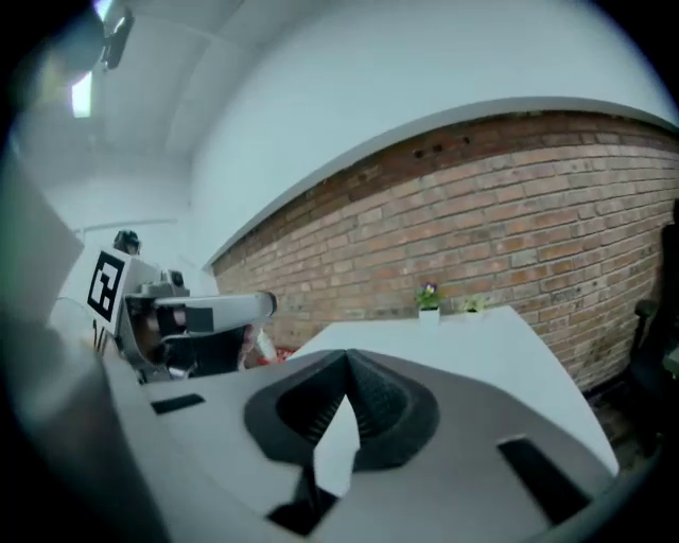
A string stretched from the spot at column 317, row 268 to the spot at column 380, row 221 would measure forty centimetres.
The spot at column 408, row 208 lies at roughly fifty-six centimetres from the camera.
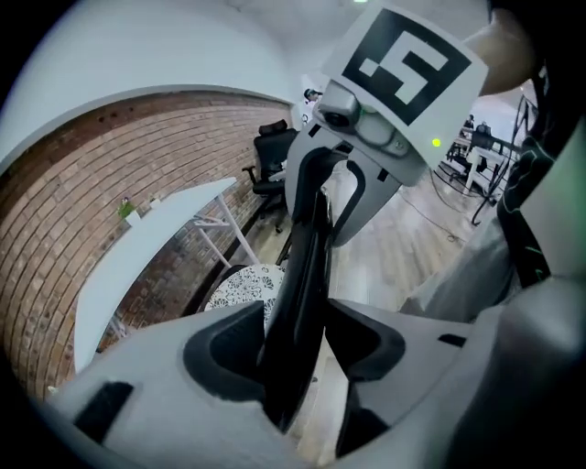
A string stretched from the spot at column 420, row 220 to the spot at column 390, row 233 would measure forty-seven centimetres.
The spot at column 218, row 256 lies at roughly one hundred centimetres from the camera.
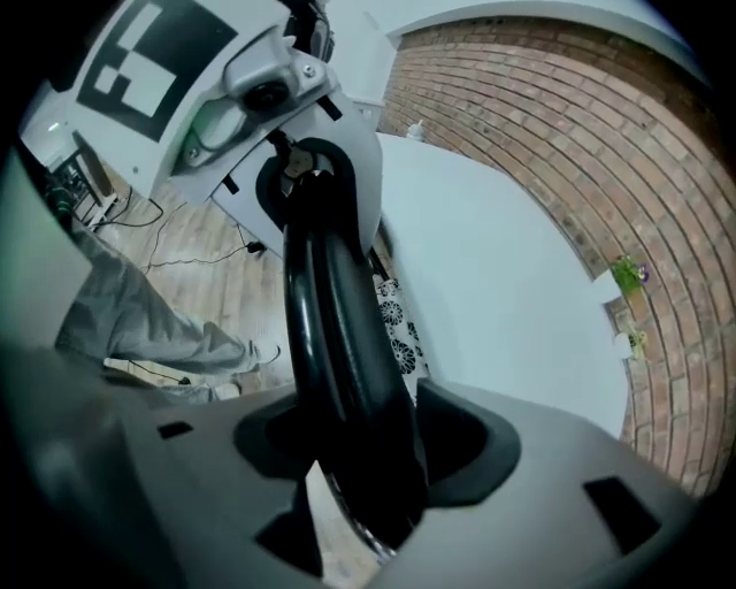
A string stretched from the spot at column 225, row 307 to the spot at column 520, row 345 would measure one hundred nine centimetres.
The spot at column 223, row 304 lies at roughly seventy-four centimetres from the camera.
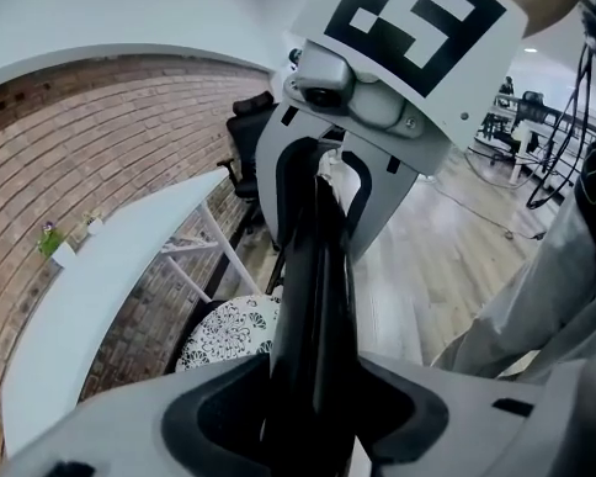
A string stretched from the spot at column 440, row 192 to the spot at column 450, row 254 would measure eighty-five centimetres.
The spot at column 450, row 254 lies at roughly ninety-nine centimetres from the camera.
